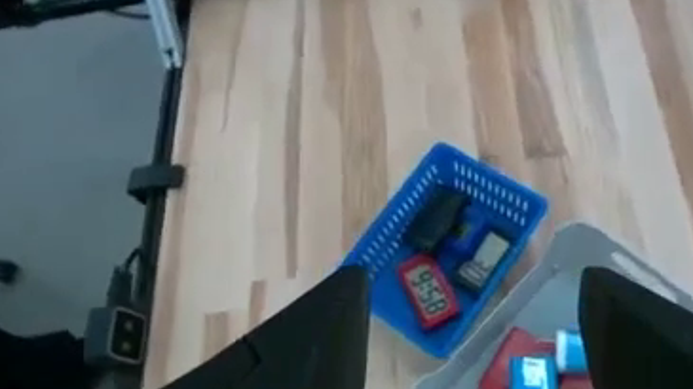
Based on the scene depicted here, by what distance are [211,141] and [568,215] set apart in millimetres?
375

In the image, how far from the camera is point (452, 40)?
2.123 ft

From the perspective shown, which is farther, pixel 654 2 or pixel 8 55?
pixel 8 55

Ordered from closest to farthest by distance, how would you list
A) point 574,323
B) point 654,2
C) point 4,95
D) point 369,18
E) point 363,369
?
point 363,369 < point 574,323 < point 654,2 < point 369,18 < point 4,95

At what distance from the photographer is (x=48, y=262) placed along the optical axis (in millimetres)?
1732

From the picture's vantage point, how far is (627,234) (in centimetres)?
51.0

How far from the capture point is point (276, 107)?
0.669m

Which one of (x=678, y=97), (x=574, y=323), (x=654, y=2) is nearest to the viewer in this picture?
(x=574, y=323)

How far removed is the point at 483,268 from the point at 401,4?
0.328 meters

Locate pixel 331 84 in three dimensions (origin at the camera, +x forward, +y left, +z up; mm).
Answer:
(664, 14, 118)

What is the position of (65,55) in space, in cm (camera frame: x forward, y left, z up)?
(205.9, 88.2, 44.2)

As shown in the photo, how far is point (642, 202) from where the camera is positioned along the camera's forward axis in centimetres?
51.8

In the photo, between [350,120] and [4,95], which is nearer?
[350,120]

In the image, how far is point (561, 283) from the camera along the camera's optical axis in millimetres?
506

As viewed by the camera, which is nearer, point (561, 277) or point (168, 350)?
point (561, 277)

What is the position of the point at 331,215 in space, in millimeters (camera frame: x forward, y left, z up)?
(596, 12, -20)

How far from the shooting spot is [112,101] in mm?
1918

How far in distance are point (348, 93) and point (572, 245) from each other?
294 mm

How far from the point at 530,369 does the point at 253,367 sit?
398mm

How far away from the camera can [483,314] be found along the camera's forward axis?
0.514 metres

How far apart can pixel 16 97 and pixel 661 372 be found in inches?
88.79

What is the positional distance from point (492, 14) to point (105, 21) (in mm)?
1745

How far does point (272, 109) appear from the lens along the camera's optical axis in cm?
67.1
